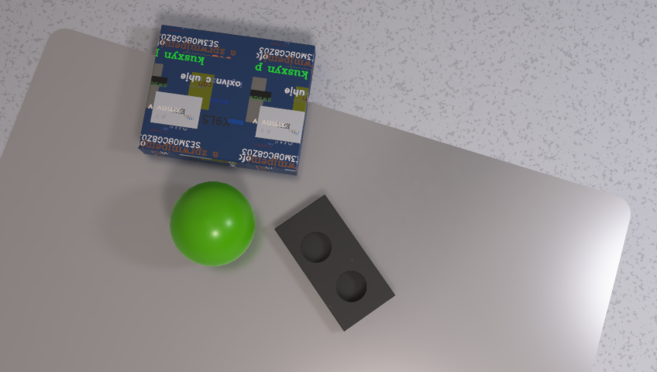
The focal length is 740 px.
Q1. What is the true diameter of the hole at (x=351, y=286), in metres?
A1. 0.02

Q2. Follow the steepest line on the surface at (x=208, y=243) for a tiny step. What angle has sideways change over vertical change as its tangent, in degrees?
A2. 55

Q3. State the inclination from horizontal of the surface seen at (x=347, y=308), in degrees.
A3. 0

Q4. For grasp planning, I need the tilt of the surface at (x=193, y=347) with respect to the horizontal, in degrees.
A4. 0

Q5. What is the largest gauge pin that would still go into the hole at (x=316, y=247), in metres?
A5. 0.02

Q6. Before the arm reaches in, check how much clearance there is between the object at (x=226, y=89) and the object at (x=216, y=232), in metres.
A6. 0.02

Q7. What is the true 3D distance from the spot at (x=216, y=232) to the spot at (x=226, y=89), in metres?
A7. 0.11

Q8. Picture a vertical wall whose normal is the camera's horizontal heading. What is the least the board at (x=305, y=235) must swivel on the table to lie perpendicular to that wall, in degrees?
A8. 33

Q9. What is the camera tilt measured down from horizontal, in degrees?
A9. 80

